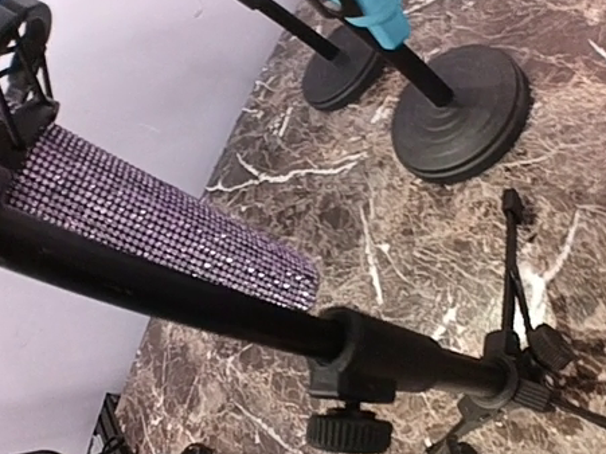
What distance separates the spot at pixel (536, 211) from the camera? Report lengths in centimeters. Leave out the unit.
24.4
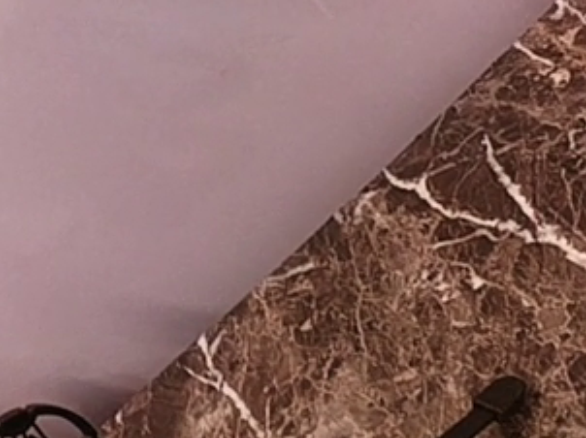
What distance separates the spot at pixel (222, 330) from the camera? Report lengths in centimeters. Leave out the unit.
42.4
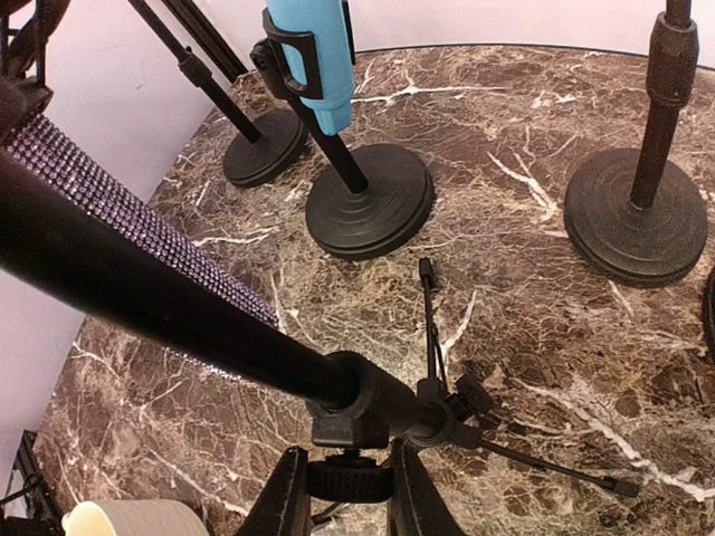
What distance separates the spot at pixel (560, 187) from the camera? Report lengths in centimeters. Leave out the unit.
25.1
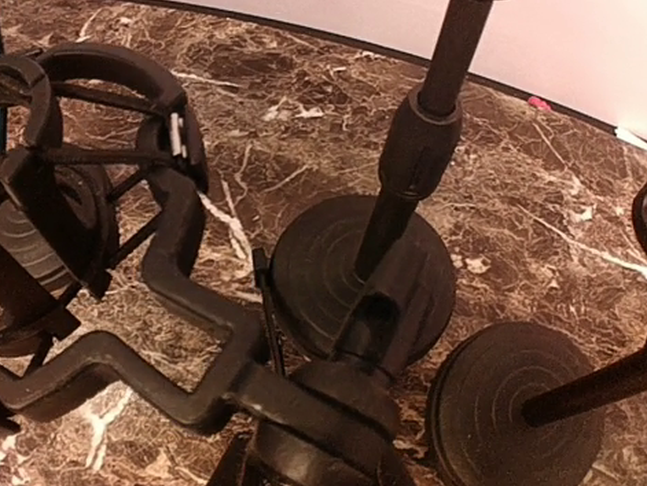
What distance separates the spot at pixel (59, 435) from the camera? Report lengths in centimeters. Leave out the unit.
21.7
